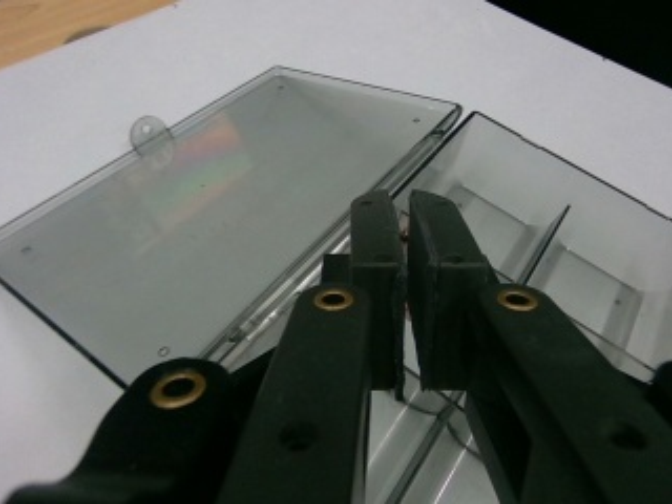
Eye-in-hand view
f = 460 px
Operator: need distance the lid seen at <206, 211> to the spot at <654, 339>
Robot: roughly 0.216 m
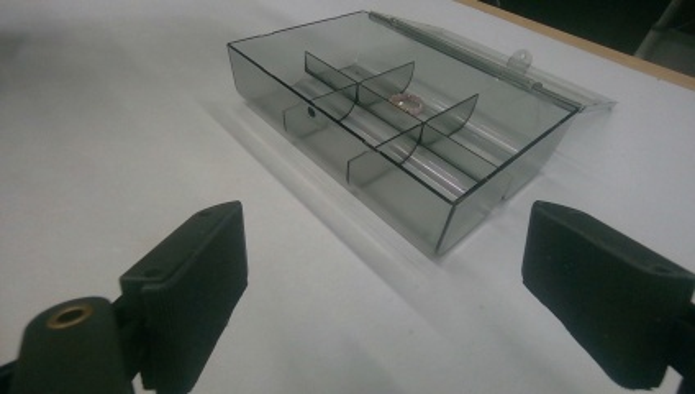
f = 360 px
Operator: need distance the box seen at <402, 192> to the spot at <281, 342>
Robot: roughly 0.082 m
